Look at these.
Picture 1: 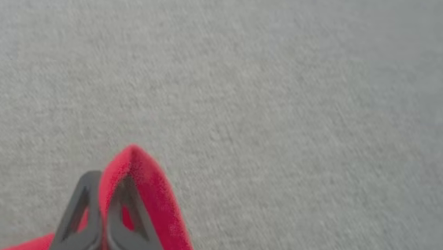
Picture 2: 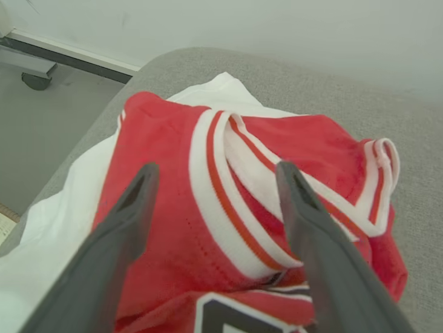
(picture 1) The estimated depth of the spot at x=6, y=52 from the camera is seventeen centimetres.
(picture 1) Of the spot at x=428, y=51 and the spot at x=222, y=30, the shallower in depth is the spot at x=222, y=30.
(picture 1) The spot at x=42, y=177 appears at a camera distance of fourteen centimetres.
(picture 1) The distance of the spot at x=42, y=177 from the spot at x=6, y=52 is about seven centimetres.
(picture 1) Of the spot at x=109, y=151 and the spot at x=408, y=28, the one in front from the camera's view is the spot at x=109, y=151.
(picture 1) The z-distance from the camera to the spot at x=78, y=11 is twenty-one centimetres.
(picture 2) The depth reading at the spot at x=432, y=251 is eighteen centimetres.
